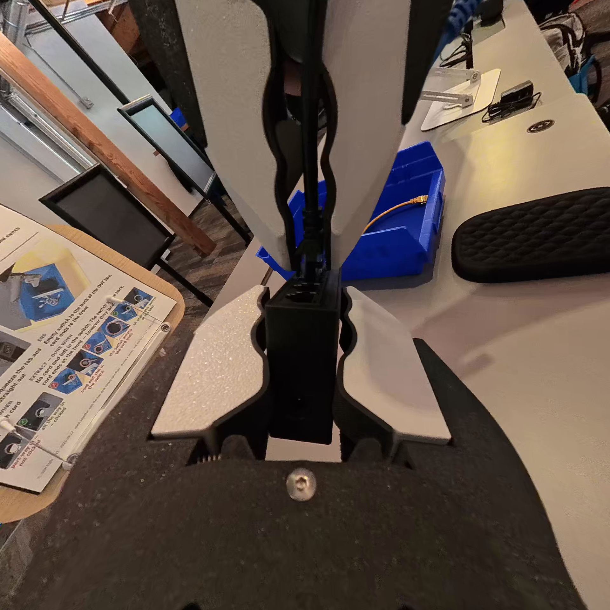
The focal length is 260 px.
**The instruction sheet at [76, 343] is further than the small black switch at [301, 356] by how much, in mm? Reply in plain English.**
Roughly 273 mm.

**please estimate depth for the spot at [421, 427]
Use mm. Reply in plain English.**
Estimated at 64 mm.

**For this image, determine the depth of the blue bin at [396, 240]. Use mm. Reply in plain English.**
Somewhere near 339 mm.

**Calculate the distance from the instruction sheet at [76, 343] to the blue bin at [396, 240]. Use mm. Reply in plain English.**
About 462 mm, straight-line.

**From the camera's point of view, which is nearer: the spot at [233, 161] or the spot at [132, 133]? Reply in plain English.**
The closer one is the spot at [233, 161].

